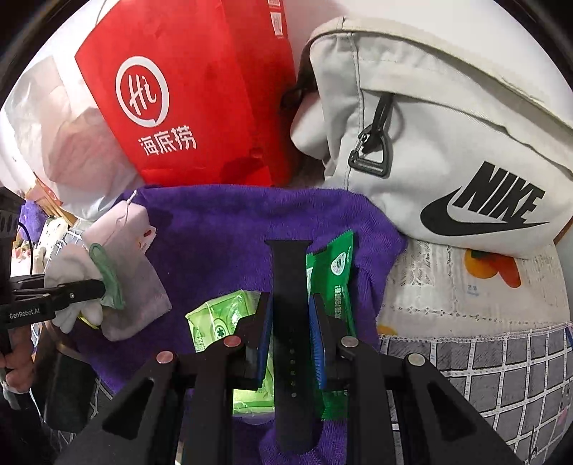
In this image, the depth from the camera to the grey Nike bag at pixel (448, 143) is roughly 10.8 cm.
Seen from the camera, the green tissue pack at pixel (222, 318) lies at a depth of 12.1 cm.
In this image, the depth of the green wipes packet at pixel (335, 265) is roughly 15.5 cm.
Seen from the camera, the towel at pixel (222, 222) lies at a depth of 22.0 cm.
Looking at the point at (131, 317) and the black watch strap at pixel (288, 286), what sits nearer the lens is the black watch strap at pixel (288, 286).
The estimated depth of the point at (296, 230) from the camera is 19.3 cm.
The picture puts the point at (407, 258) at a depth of 17.7 cm.
